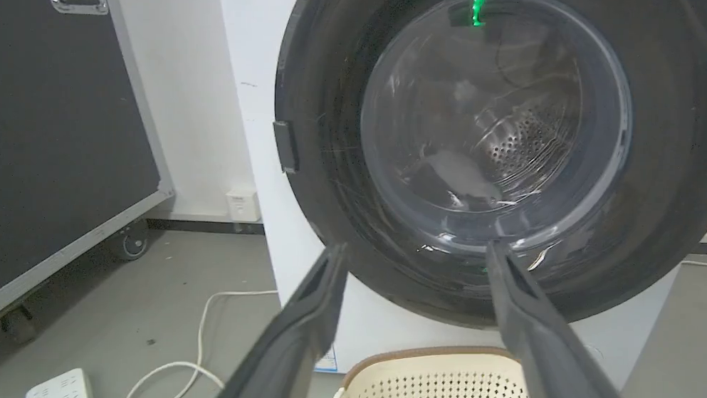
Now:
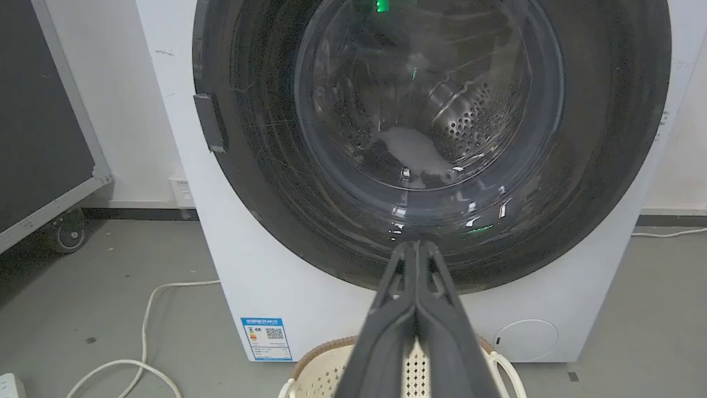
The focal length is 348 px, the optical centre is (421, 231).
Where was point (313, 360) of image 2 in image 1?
[361, 372]
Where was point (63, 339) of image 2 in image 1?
[126, 340]
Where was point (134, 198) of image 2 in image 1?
[193, 211]
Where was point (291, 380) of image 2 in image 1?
[342, 389]
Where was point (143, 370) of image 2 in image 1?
[198, 373]
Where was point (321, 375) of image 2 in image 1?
[367, 387]
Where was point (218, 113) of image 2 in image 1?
[293, 139]
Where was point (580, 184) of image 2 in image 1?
[632, 211]
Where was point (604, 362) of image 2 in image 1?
[650, 393]
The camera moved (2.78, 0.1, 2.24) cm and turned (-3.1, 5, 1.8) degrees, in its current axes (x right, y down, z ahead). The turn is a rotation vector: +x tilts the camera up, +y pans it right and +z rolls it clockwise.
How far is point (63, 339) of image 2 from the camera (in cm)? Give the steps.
In image 1: (126, 340)
Lens distortion: too large to triangulate
Depth by eye ≈ 70.4 cm
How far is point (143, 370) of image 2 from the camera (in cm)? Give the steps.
In image 1: (198, 373)
Lens distortion: too large to triangulate
Depth by eye ≈ 64.7 cm
